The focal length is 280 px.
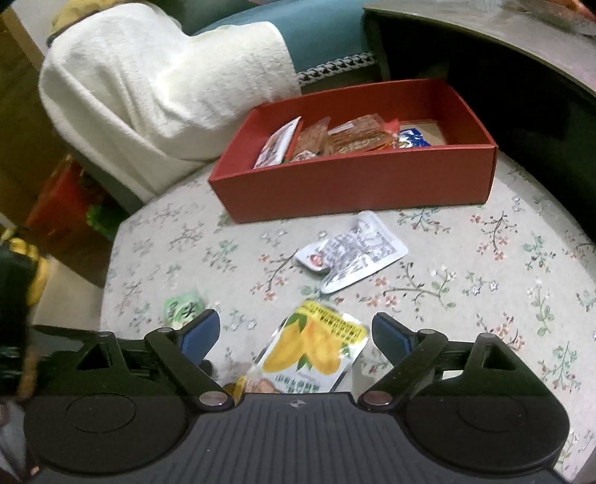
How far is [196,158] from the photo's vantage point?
417 mm

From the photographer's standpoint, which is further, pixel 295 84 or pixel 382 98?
pixel 295 84

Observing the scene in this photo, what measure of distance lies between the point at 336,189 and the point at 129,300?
0.974 feet

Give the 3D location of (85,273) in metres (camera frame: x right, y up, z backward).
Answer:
(-0.500, -0.049, -0.512)

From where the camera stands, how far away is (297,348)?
0.686ft

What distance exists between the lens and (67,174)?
0.382 metres

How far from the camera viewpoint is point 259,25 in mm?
336

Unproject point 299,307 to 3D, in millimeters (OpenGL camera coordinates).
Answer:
(0, -47, -236)

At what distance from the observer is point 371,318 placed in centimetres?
21.8

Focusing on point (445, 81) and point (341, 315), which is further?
point (445, 81)

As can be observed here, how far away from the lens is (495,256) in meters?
0.208

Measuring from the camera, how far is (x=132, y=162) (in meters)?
0.374

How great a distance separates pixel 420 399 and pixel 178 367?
0.063 m

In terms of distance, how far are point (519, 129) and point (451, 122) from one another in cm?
9.5

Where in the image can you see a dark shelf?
[484,37]

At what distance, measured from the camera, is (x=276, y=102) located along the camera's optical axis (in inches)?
14.63

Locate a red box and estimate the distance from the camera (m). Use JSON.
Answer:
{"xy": [354, 186], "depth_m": 0.255}

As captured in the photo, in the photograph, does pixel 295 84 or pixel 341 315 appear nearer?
pixel 341 315

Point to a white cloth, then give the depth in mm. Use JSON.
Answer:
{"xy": [148, 93], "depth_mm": 312}

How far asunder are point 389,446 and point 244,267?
10.19 inches
